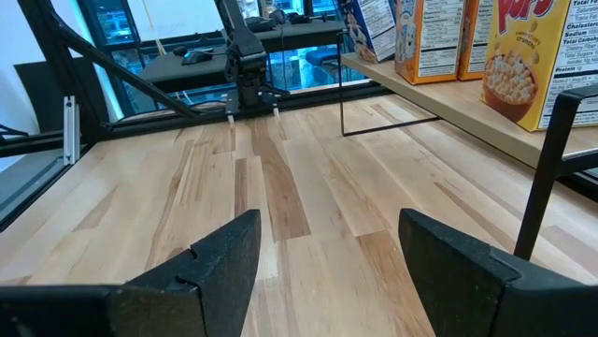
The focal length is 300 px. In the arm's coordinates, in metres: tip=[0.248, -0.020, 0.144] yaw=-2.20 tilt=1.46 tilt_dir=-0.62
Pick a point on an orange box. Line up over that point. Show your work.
Orange box: at (476, 64)
Going straight down, the gripper lands: below the image
Offset right in the image ≈ 0.150 m
Offset up in the image ≈ 0.205 m
Image right, in the arm's axes = (cos(yaw), sin(yaw)) = (cos(-2.20), sin(-2.20)) = (-0.589, -0.808)
Image up, in the arm's axes = (-sin(yaw), cos(yaw)) = (0.808, -0.589)
Move = offset right × image right + offset up × image up = 0.150 × (-0.589, -0.808) + 0.205 × (0.808, -0.589) = (0.077, -0.242) m
Goal = tip + move = (0.248, -0.020) + (0.077, -0.242) = (0.325, -0.262) m
Length of the move = √(0.077² + (-0.242)²) = 0.254 m
Lined up to begin with (within 0.02 m)? 0.254 ≥ 0.02, so no
